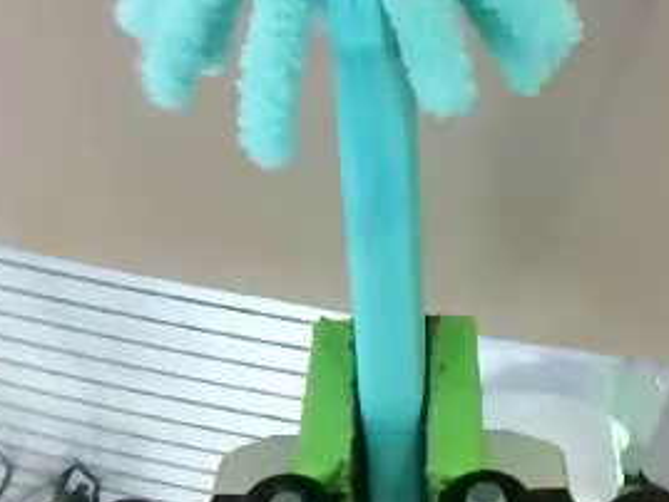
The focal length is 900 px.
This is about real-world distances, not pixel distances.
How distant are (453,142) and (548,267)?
0.114 meters

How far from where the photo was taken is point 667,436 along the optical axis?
1681mm

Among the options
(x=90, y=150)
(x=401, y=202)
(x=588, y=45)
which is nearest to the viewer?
(x=401, y=202)

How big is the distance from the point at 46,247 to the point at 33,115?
0.338 feet

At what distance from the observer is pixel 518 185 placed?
582mm

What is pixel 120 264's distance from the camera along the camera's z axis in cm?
64.6

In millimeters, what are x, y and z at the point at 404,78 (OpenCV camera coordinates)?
(8, -21, 107)

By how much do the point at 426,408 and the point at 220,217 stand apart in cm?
50.2

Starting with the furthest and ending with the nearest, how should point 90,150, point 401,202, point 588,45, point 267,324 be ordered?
point 267,324, point 90,150, point 588,45, point 401,202

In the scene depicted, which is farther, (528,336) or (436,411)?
(528,336)

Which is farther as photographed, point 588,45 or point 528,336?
point 528,336

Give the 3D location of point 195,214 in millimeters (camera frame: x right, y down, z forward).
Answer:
(-97, -24, 619)

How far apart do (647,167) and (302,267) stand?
24.6 cm

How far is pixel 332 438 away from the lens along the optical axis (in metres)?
0.120

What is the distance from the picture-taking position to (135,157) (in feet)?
1.981

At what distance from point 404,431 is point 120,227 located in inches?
20.94

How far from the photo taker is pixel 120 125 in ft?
1.950

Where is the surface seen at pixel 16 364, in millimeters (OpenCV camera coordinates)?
(-329, 123, 892)

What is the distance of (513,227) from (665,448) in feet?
4.249

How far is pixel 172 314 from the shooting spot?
836 mm

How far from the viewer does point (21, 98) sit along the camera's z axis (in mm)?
593

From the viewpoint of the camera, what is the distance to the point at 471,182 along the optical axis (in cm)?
58.6
